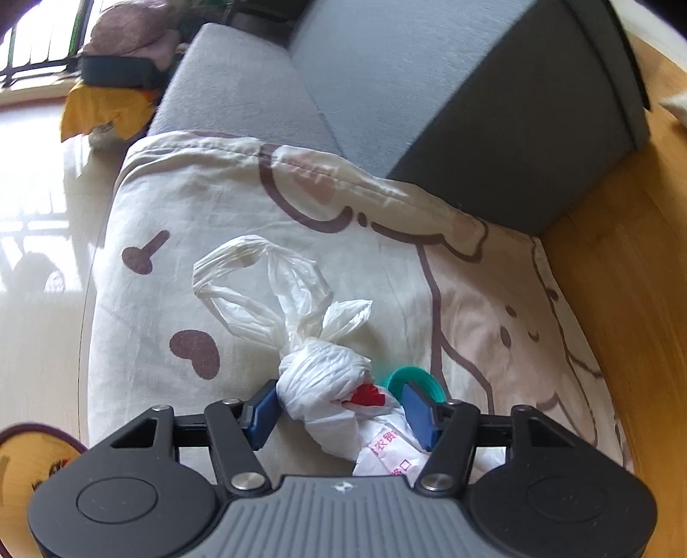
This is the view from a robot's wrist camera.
1. How far apart, point to point, are the surface at (x=535, y=161) and the surface at (x=376, y=48)?
24.8 cm
2. How far apart, point to point, are the surface at (x=381, y=76) and the surface at (x=432, y=45)?
8.3 cm
3. How far apart, point to point, are the surface at (x=107, y=275) and the surface at (x=560, y=302)?
57.8 cm
4. Let me know whether the surface at (x=107, y=275) is farther from the camera than 6 cm.
yes
5. How far is the surface at (x=376, y=48) from where the picture was taken?
30.7 cm
6. What's the camera's distance to the surface at (x=560, y=302)?
44.6 cm
7. Depth of the surface at (x=432, y=45) from the viewer?
23.3 cm
8. Find the depth of the surface at (x=381, y=76).
30.2 cm
